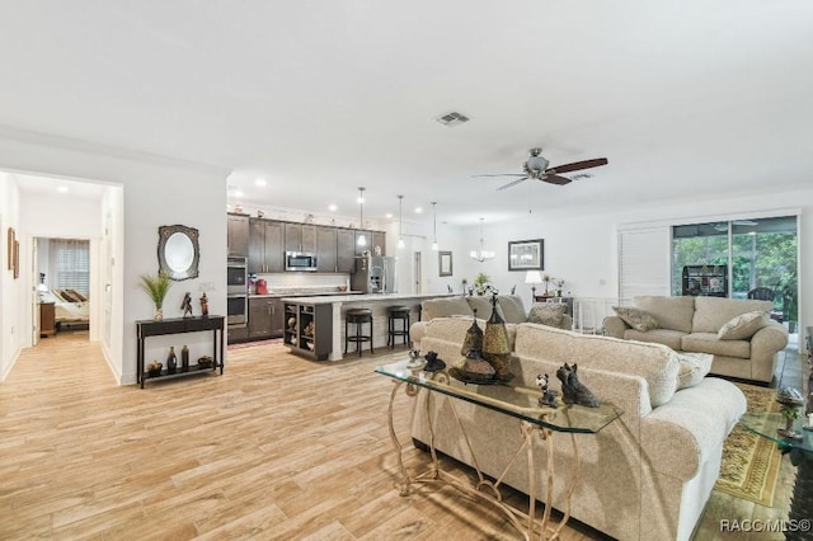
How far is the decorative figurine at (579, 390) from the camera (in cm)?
178.3
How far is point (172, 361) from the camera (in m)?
4.664
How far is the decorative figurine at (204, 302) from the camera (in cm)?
495.3
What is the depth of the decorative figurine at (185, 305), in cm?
484.0
